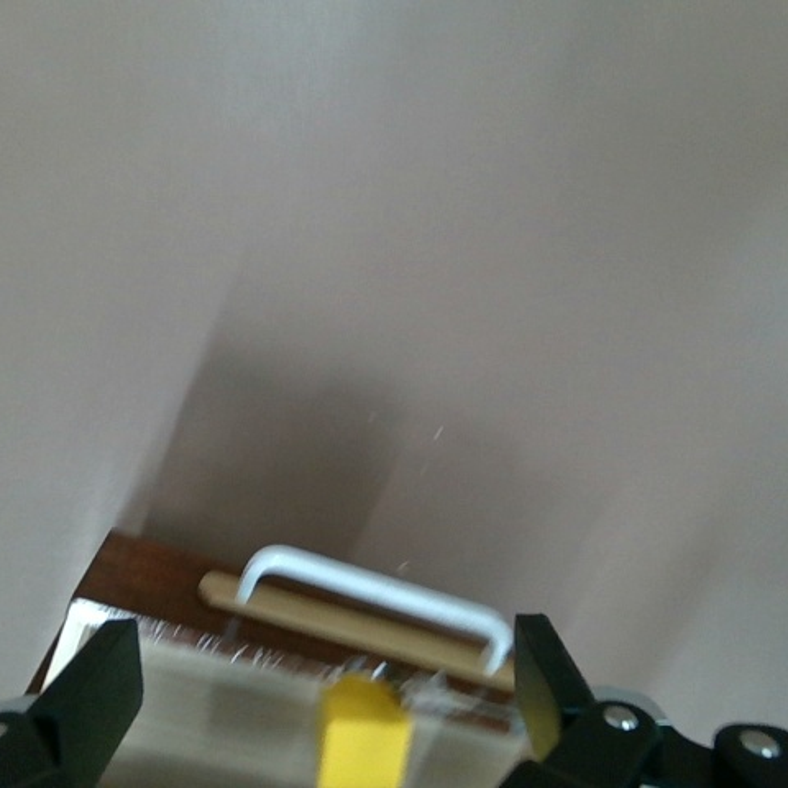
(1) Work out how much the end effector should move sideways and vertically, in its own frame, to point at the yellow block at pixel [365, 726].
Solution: right by 0.9 centimetres and down by 15.2 centimetres
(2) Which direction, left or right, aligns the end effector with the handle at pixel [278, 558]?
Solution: left
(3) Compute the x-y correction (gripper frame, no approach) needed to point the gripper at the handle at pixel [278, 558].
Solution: left by 3.9 centimetres and down by 5.0 centimetres
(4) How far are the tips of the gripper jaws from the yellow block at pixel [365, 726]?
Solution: about 23.8 centimetres
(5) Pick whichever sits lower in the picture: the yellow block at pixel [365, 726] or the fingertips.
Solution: the yellow block at pixel [365, 726]
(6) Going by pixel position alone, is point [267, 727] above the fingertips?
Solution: no
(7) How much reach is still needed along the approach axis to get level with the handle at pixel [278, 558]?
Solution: about 17.9 centimetres
